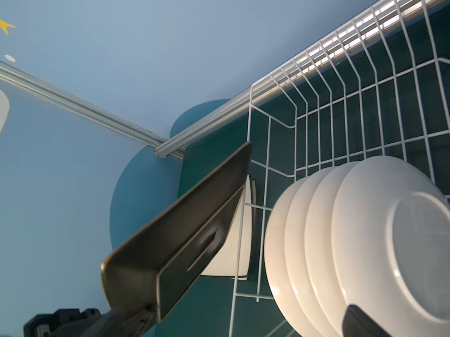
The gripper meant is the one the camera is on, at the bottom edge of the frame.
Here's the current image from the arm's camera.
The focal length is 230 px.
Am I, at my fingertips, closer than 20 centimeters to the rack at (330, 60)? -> no
